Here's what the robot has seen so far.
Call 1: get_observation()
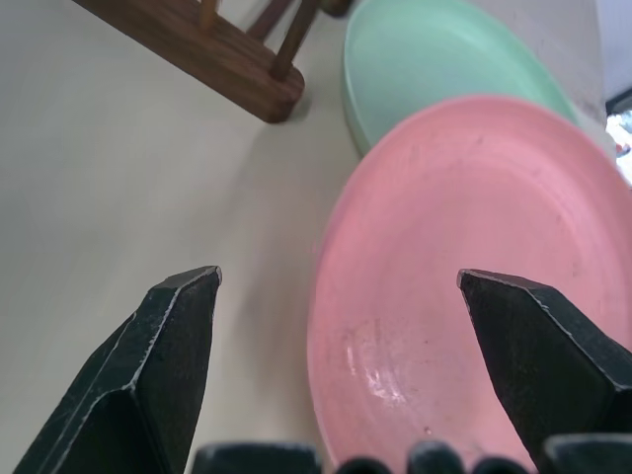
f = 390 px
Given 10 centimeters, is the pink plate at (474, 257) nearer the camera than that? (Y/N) N.
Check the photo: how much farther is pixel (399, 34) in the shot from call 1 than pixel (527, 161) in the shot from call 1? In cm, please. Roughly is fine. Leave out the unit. 5
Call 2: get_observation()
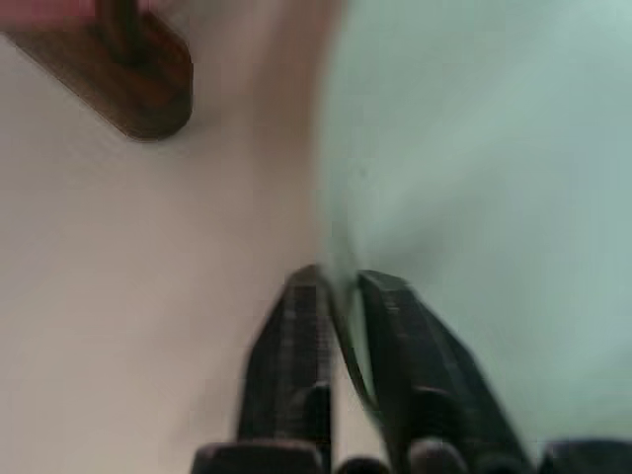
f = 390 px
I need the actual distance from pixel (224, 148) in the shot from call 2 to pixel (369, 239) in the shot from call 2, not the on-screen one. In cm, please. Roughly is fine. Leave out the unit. 5
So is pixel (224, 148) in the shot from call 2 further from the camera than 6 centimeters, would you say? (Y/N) Y.
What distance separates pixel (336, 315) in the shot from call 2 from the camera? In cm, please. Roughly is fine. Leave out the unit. 9
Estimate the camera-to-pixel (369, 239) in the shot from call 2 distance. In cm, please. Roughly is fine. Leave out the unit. 10
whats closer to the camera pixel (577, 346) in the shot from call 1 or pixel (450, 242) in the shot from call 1 pixel (577, 346) in the shot from call 1
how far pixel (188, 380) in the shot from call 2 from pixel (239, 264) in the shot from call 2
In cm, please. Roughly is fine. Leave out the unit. 3
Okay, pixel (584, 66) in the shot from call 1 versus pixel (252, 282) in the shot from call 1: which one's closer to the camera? pixel (252, 282) in the shot from call 1
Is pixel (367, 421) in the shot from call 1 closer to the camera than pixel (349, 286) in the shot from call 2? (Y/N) N.
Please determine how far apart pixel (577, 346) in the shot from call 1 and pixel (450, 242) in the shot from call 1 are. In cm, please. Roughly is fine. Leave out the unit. 13
